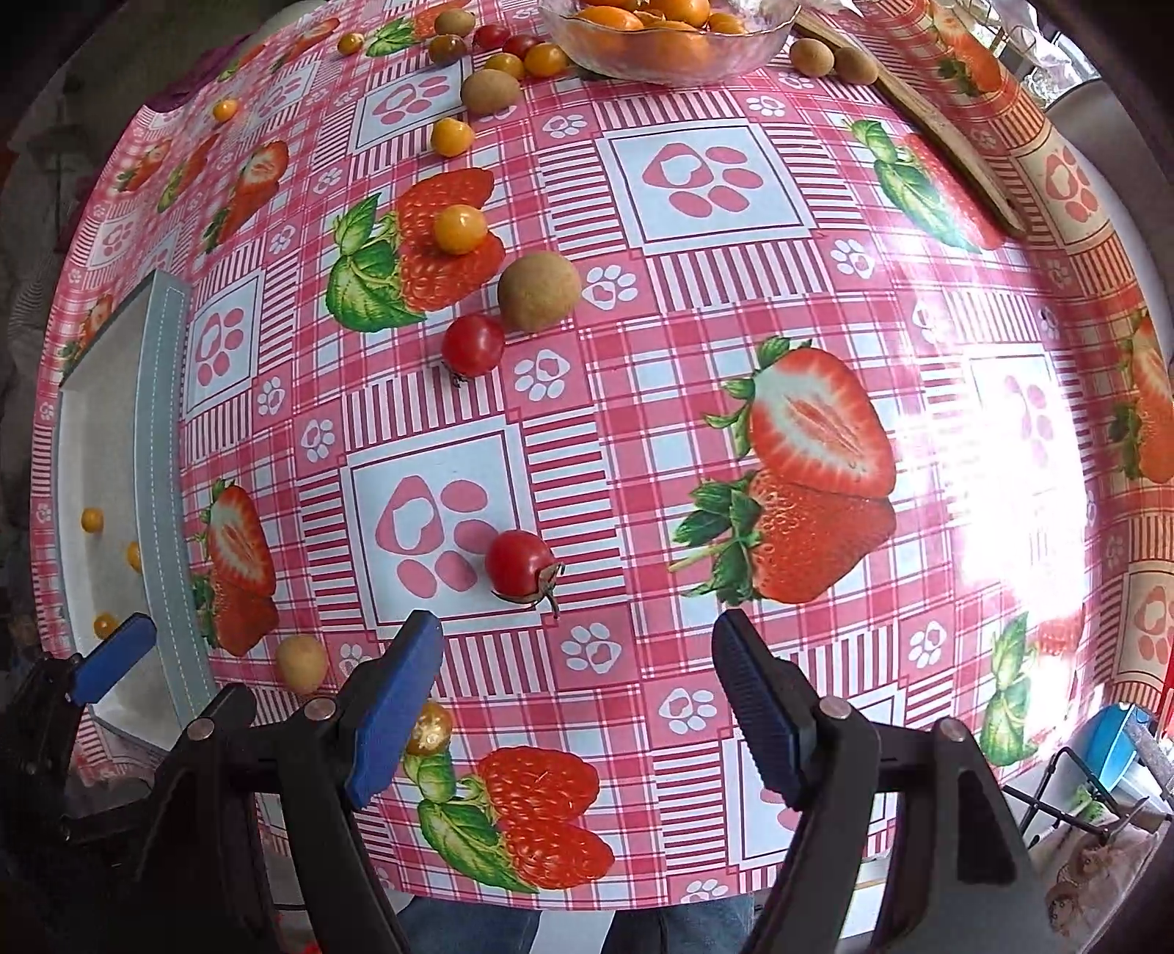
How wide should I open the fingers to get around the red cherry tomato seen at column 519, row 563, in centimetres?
Around 2.3 cm.

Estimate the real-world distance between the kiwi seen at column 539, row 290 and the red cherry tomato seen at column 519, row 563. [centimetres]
Around 8.4 cm.

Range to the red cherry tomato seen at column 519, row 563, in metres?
Around 0.134 m.

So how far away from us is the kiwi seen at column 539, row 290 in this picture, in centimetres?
Around 13.0 cm.

